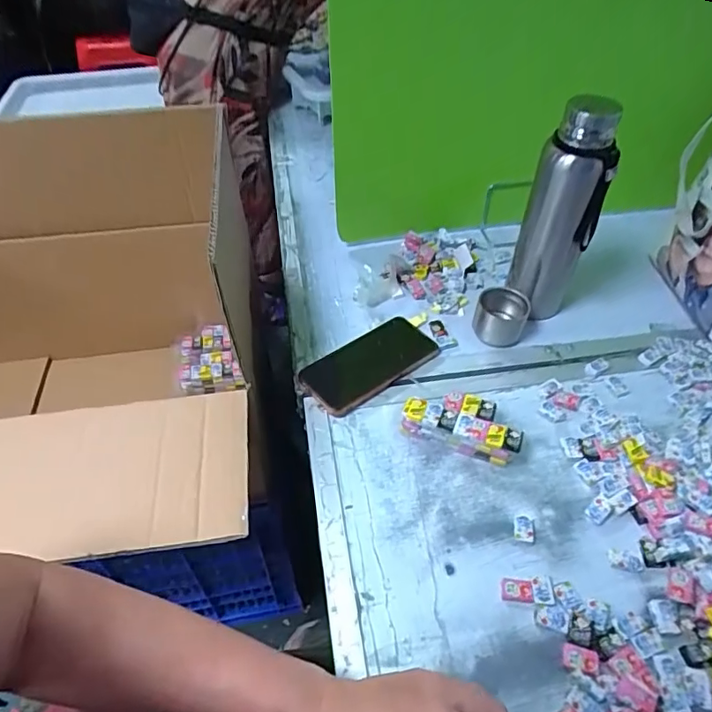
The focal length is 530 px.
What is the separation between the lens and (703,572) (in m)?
0.452

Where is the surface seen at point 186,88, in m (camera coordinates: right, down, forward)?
(-0.300, -0.473, 0.939)

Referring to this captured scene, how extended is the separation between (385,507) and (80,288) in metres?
0.635

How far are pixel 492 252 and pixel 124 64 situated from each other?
4.171 feet

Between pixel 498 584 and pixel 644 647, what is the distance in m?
0.121

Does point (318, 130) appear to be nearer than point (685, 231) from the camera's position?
No

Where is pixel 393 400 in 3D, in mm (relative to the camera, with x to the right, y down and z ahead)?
(44, 52, 614)

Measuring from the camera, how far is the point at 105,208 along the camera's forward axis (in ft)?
2.386

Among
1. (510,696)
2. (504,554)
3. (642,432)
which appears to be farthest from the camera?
(642,432)

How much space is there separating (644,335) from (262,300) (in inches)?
42.77

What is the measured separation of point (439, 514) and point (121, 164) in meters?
0.562

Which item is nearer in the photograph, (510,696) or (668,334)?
(510,696)

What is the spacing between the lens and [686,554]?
46.7cm

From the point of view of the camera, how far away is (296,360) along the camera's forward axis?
0.656m

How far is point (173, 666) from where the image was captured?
337 mm

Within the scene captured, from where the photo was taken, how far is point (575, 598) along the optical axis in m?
0.452

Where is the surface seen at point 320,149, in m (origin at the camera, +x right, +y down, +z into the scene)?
(-0.066, -0.386, 0.992)

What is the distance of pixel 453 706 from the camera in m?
0.348

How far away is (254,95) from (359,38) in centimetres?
59.9

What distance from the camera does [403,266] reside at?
0.754 meters

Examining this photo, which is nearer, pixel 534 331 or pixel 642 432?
pixel 642 432

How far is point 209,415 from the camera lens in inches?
21.18

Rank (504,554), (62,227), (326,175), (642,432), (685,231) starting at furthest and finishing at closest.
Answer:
(326,175) → (62,227) → (685,231) → (642,432) → (504,554)
